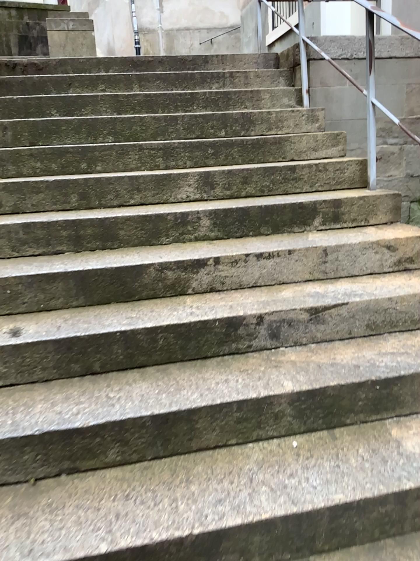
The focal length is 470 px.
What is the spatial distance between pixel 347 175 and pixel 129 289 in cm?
158

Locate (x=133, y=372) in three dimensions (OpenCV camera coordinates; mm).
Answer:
(-279, 361, 1726)

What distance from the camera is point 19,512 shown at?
51.2 inches

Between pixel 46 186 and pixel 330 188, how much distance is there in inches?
63.9

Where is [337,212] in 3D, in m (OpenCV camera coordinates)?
(0.68, -0.33, 2.48)

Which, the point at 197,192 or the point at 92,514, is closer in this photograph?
the point at 92,514

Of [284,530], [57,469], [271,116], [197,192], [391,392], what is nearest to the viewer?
[284,530]

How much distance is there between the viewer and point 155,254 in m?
2.08

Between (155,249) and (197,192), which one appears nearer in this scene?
(155,249)

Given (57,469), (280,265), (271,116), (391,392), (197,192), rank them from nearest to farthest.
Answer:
(57,469) < (391,392) < (280,265) < (197,192) < (271,116)

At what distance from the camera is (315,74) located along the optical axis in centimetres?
353

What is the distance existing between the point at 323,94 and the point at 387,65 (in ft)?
1.92

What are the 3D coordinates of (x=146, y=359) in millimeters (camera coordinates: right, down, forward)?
(-233, 317, 1747)

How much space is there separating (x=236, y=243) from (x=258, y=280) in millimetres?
205

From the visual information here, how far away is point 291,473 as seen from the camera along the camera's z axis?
141cm

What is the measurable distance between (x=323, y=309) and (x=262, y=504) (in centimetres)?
82

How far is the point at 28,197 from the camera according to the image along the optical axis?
2.43m

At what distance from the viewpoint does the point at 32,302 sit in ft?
6.22

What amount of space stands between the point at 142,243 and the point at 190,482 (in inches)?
46.6

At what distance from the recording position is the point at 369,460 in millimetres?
1447

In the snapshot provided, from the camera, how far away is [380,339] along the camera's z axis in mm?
1874

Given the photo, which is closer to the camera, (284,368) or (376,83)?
(284,368)

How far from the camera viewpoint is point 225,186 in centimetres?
264
